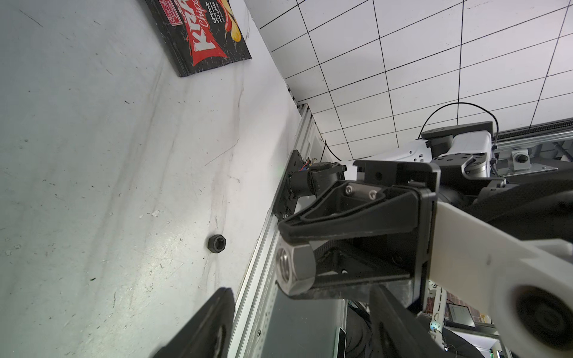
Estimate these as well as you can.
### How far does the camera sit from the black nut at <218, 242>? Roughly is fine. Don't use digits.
Thirty-two centimetres.

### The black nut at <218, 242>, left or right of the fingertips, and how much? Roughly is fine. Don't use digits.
Twelve centimetres to the left.

